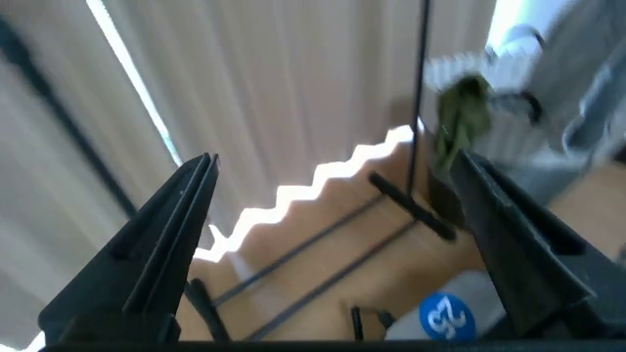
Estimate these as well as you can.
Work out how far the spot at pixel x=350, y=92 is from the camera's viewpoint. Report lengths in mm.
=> 1086 millimetres.
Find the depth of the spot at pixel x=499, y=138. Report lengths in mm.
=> 785 millimetres.
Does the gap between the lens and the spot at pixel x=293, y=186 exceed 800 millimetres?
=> Yes.
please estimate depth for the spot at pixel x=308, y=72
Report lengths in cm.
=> 96.2 centimetres.
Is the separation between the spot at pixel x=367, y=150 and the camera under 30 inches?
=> No.
